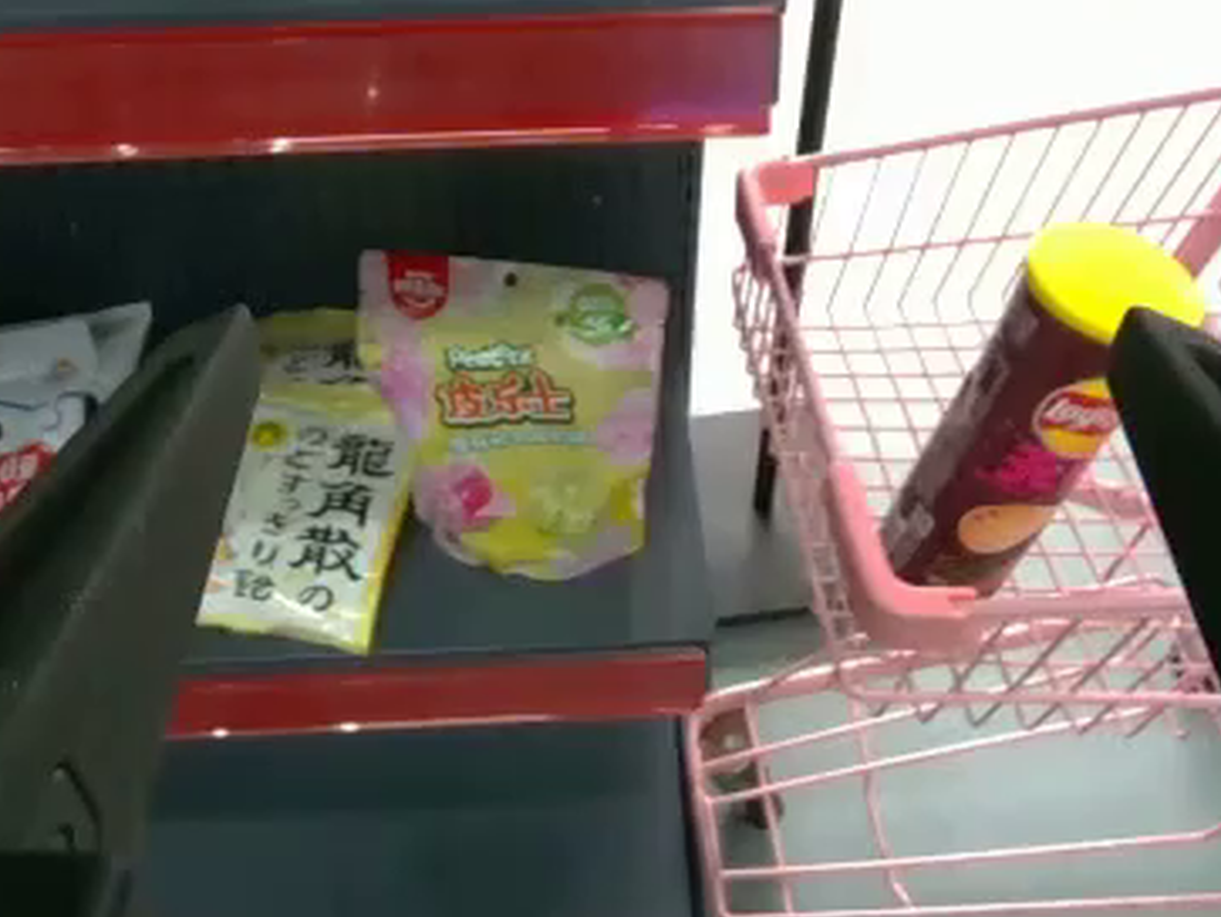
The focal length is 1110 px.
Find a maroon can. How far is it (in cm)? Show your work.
Location: (1027, 423)
Opposite edges: (971, 367), (1090, 457)
Apparent span = √((1090 − 971)² + (457 − 367)²) = 149 px
Actual span ≈ 6.2 cm
Depth = focal length × actual span ÷ apparent span = 1110 × 6.2 ÷ 149 = 46.2 cm
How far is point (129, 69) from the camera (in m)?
0.35
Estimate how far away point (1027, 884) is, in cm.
103.1
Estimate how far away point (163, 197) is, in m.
0.76
